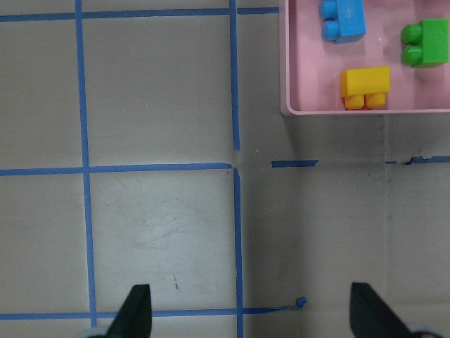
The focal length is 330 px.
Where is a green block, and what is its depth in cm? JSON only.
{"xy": [427, 36], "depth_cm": 47.2}
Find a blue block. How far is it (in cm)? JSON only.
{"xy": [344, 26], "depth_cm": 47.1}
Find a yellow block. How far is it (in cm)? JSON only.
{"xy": [364, 86], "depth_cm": 47.5}
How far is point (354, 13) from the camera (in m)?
0.471
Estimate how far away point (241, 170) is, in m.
0.518
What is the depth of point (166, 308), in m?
0.531
